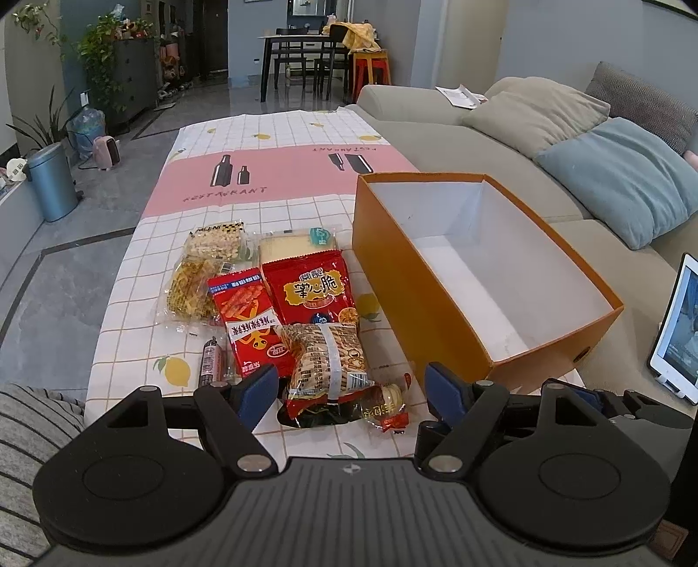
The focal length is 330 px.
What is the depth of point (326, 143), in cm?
79.0
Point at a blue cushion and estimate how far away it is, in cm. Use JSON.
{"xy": [614, 178], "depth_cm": 58.2}
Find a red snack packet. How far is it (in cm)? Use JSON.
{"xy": [241, 298], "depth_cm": 32.7}
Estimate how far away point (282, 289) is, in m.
0.332
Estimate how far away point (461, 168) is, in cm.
73.8
